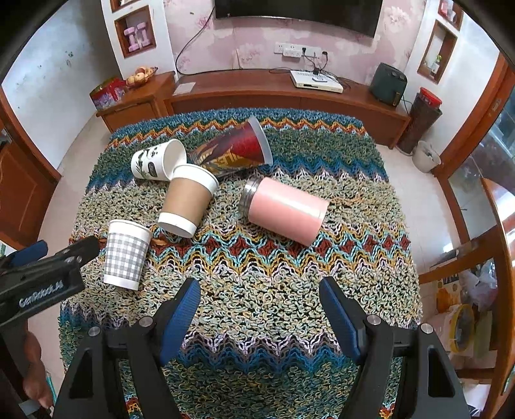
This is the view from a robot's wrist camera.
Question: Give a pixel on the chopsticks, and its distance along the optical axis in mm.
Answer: No chopsticks in view.

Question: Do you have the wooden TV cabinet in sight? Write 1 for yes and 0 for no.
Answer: 1

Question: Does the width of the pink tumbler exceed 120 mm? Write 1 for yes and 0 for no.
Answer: 0

